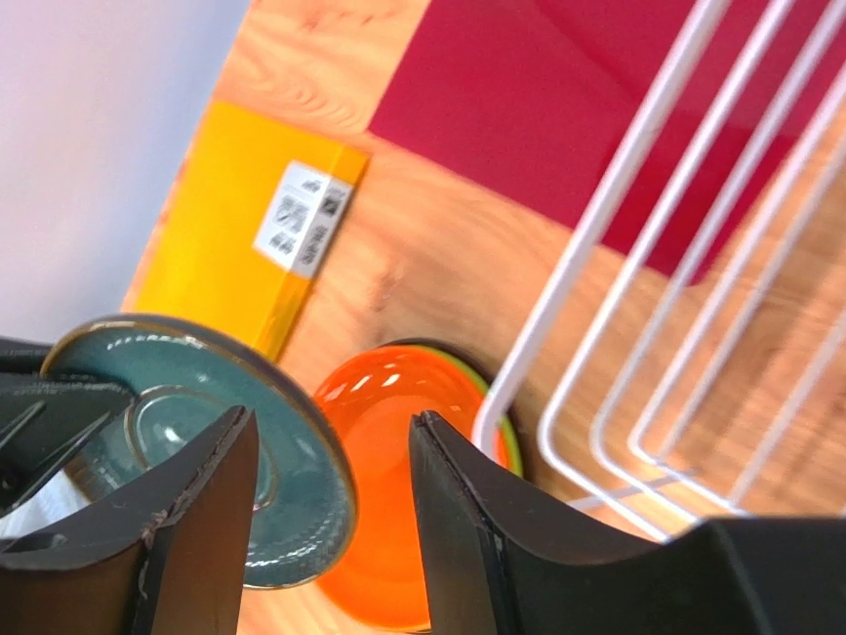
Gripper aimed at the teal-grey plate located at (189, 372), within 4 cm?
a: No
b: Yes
a
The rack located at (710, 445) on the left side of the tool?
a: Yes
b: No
b
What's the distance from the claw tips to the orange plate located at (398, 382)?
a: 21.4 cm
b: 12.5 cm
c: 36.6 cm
a
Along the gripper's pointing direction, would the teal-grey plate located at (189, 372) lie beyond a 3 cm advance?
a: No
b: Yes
b
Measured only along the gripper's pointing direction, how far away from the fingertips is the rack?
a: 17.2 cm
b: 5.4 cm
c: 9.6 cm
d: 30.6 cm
b
